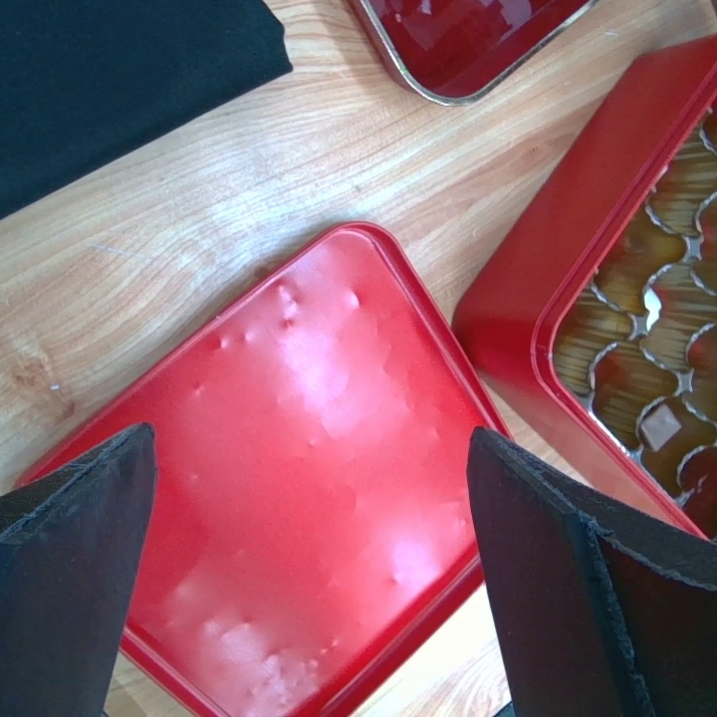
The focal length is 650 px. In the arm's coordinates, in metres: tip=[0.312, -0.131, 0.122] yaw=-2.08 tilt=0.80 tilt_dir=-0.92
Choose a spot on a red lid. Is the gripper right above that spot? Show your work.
Red lid: at (316, 404)
Going straight down, the gripper lands at: (202, 371)
Error right in the picture ≈ 0.049 m
Error up in the picture ≈ -0.017 m
Picture right, in the arm's axes = (cos(yaw), sin(yaw)) = (cos(-2.08), sin(-2.08)) = (-0.487, -0.873)
Picture up, in the arm's axes = (-sin(yaw), cos(yaw)) = (0.873, -0.487)
Move = error right × picture right + error up × picture up = 0.049 × (-0.487, -0.873) + (-0.017) × (0.873, -0.487) = (-0.039, -0.034) m
Goal = tip + move = (0.312, -0.131) + (-0.039, -0.034) = (0.273, -0.165) m
Distance to move = √((-0.039)² + (-0.034)²) = 0.052 m
Lined up (within 0.02 m)? 0.052 ≥ 0.02, so no
